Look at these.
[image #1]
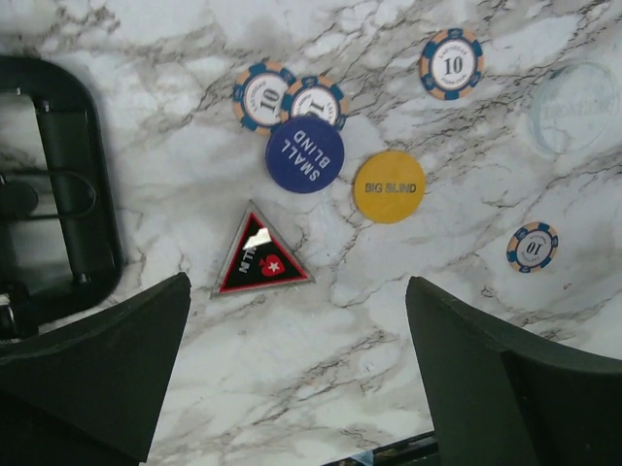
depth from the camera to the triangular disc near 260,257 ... 24.5cm
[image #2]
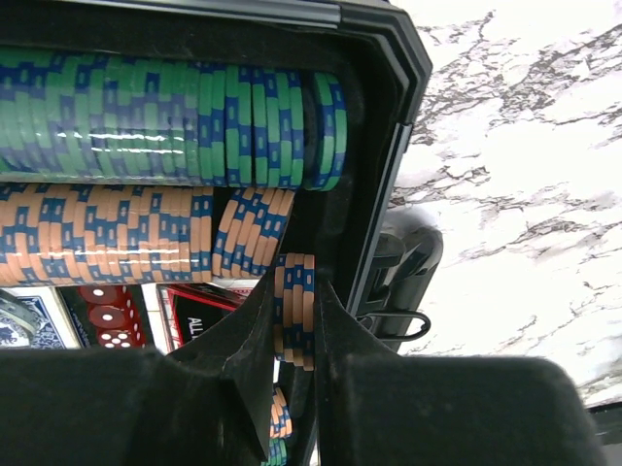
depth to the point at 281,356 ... 13.0cm
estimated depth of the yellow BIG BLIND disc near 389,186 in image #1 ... 24.6cm
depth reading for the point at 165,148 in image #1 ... 22.0cm
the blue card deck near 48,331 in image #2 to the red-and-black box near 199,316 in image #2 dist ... 7.3cm
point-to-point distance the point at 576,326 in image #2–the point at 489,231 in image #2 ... 16.1cm
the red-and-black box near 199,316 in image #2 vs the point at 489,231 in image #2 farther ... the point at 489,231 in image #2
